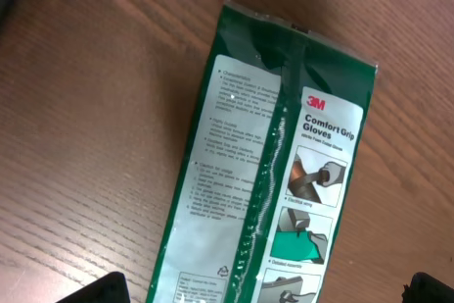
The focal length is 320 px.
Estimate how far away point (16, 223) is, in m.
0.205
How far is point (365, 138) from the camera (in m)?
0.281
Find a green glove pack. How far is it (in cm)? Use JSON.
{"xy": [282, 107], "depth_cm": 24.0}
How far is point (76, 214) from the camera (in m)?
0.215
